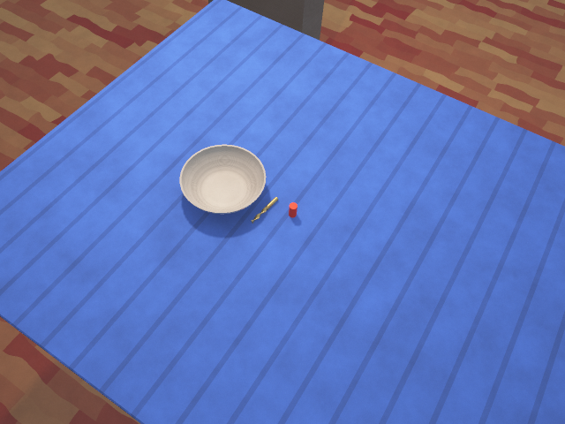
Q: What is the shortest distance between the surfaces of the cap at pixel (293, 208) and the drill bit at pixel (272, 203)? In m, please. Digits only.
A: 0.030
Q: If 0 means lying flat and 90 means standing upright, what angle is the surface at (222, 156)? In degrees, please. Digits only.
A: 49
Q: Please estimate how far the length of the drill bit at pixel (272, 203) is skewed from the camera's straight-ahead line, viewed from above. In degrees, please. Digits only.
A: 37
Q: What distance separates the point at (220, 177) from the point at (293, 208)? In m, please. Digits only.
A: 0.151
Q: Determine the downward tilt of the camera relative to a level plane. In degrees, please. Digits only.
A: 57
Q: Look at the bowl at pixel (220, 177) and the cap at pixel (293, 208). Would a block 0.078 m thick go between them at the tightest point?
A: Nope.
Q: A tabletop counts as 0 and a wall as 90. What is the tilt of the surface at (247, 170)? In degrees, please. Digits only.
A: 41
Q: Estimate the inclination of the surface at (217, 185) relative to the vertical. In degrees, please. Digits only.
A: 90
